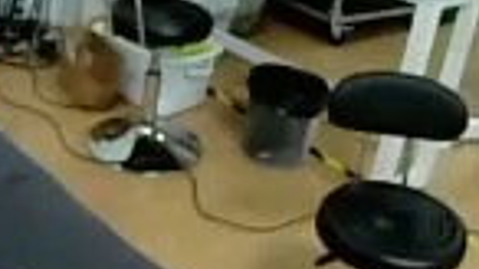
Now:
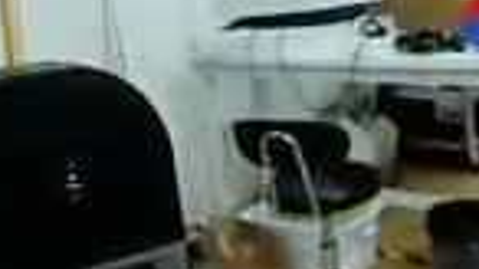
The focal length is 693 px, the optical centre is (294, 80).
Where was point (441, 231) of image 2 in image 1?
[259, 89]
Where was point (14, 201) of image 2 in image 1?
out of view
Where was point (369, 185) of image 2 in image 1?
[201, 29]
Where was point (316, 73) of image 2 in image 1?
out of view
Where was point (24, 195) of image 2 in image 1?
out of view
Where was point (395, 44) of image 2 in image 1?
out of view
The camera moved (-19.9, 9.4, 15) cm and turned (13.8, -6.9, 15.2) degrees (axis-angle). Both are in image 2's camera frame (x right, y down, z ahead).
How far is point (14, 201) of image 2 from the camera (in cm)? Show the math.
Same point in image 1: out of view, so can't triangulate
Estimated depth ≈ 16.4 cm
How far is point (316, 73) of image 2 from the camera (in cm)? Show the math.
Same point in image 1: out of view, so can't triangulate
Estimated depth ≈ 208.4 cm
